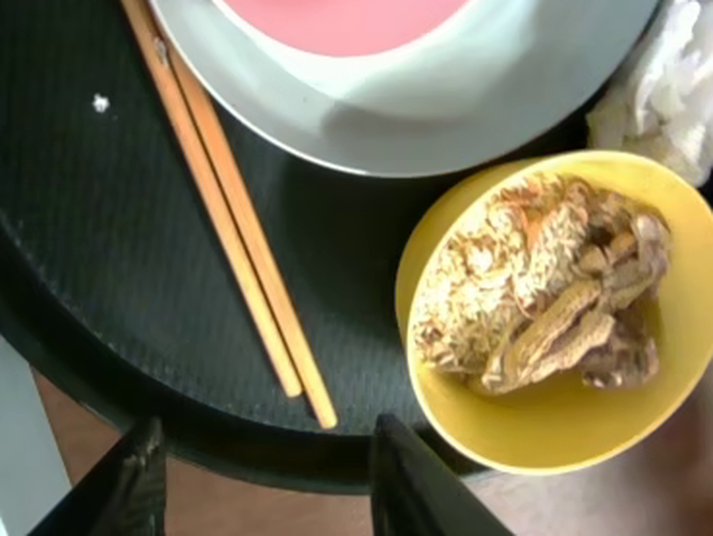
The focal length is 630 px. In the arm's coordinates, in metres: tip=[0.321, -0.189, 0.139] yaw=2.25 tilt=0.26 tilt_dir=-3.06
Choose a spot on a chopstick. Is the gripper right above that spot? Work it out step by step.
Chopstick: at (201, 109)
Going straight down, the gripper lands at: (213, 228)
Gap right in the picture ≈ -0.004 m
Gap up in the picture ≈ 0.043 m
Picture right, in the arm's axes = (cos(yaw), sin(yaw)) = (cos(2.25), sin(2.25)) = (-0.628, 0.778)
Picture up, in the arm's axes = (-sin(yaw), cos(yaw)) = (-0.778, -0.628)
Move = gap right · picture right + gap up · picture up = -0.004 · (-0.628, 0.778) + 0.043 · (-0.778, -0.628) = (-0.031, -0.030) m
New position = tip + move = (0.321, -0.189) + (-0.031, -0.030) = (0.290, -0.219) m
Length of the move = √((-0.031)² + (-0.030)²) = 0.043 m
Lined up (within 0.02 m)? 0.043 ≥ 0.02, so no
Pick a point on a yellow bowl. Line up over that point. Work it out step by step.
Yellow bowl: at (540, 430)
Going straight down, the gripper lands at: (213, 228)
Gap right in the picture ≈ 0.125 m
Gap up in the picture ≈ -0.078 m
Picture right, in the arm's axes = (cos(yaw), sin(yaw)) = (cos(2.25), sin(2.25)) = (-0.628, 0.778)
Picture up, in the arm's axes = (-sin(yaw), cos(yaw)) = (-0.778, -0.628)
Move = gap right · picture right + gap up · picture up = 0.125 · (-0.628, 0.778) + (-0.078) · (-0.778, -0.628) = (-0.018, 0.146) m
New position = tip + move = (0.321, -0.189) + (-0.018, 0.146) = (0.303, -0.043) m
Length of the move = √((-0.018)² + 0.146²) = 0.147 m
Lined up already (within 0.02 m)? 0.147 ≥ 0.02, so no
